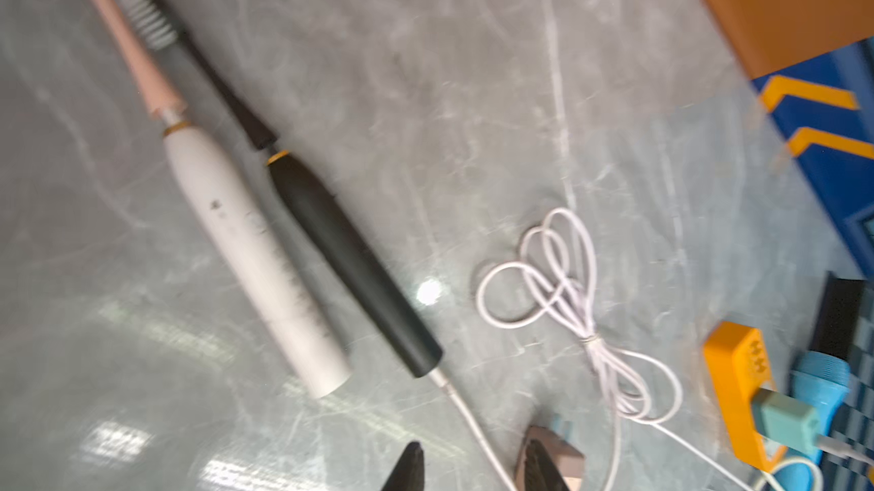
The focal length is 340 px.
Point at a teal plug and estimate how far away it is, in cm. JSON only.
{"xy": [787, 420], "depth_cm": 31.8}
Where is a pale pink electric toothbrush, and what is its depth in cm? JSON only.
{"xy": [208, 177], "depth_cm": 15.4}
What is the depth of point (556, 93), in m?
0.260
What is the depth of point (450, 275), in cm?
23.1
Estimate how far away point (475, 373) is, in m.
0.243
